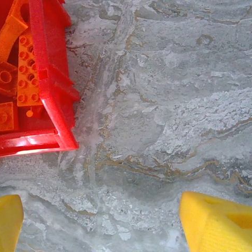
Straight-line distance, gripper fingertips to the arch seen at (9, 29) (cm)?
21.2 cm
